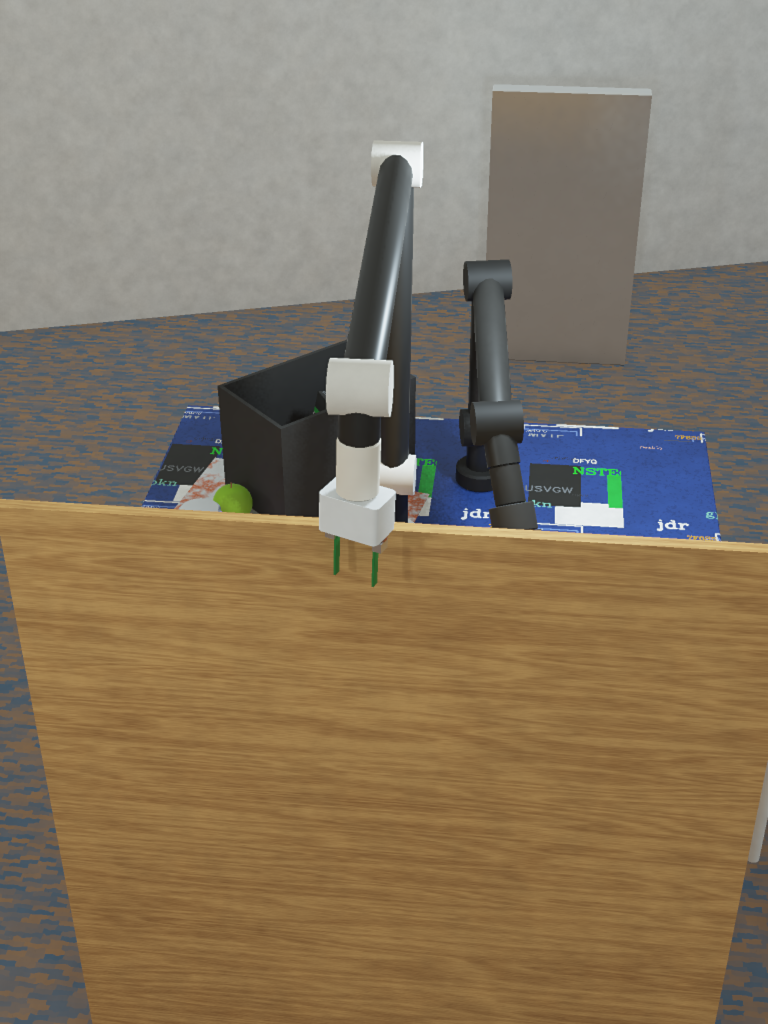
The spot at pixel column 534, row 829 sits seven feet from the camera.
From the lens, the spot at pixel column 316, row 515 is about eight feet away.
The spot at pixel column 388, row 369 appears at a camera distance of six feet.
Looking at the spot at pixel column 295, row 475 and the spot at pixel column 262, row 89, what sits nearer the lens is the spot at pixel column 295, row 475.
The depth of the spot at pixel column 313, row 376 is nine feet.
